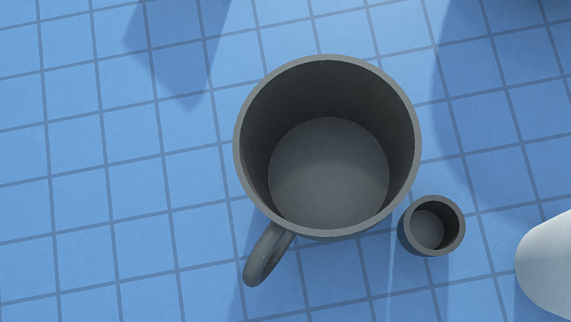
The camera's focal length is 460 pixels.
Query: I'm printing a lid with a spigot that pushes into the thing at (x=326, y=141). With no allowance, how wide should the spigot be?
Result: 0.090 m
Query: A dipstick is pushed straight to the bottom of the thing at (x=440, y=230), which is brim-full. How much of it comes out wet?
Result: 0.035 m
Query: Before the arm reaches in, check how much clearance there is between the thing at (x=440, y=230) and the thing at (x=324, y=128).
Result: 0.008 m
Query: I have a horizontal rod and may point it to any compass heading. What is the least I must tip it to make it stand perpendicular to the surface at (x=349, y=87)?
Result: 2 degrees
